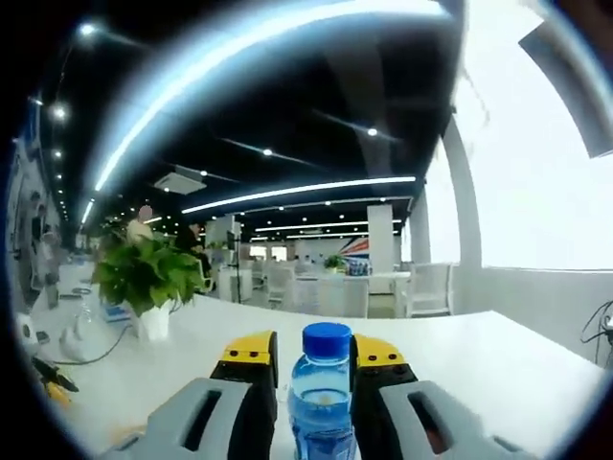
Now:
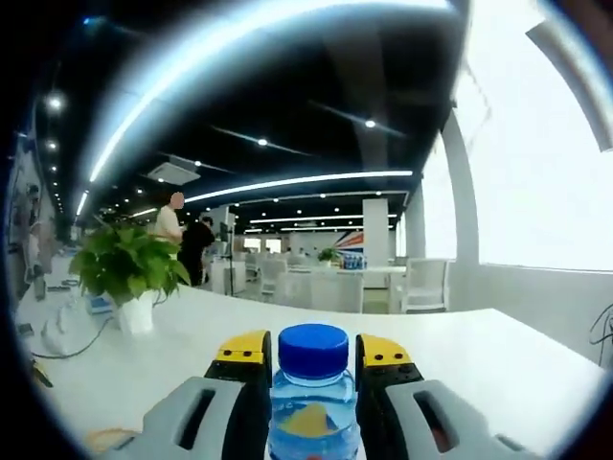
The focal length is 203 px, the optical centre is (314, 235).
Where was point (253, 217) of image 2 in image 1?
[258, 225]
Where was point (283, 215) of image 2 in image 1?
[288, 222]
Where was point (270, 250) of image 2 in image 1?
[276, 258]
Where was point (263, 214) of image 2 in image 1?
[269, 222]
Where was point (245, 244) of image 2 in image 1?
[251, 252]
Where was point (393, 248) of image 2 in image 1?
[398, 254]
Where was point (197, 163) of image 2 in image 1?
[203, 173]
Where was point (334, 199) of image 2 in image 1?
[339, 206]
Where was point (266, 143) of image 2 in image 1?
[271, 153]
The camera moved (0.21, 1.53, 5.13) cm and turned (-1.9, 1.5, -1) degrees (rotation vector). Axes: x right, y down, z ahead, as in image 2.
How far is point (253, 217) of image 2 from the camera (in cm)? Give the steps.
In image 1: (258, 225)
Lens distortion: small
Without the rotation = (258, 225) rotated by (1.9, -1.5, 1) degrees = (252, 217)
Disparity in x = 252 - 253 = -1 px, too small to triangulate
Estimated depth ≈ 492.9 cm
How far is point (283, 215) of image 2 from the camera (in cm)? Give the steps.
In image 1: (288, 222)
Lens distortion: small
Without the rotation = (288, 222) rotated by (1.9, -1.5, 1) degrees = (283, 215)
Disparity in x = 283 - 283 = 0 px, too small to triangulate
Estimated depth ≈ 493.3 cm
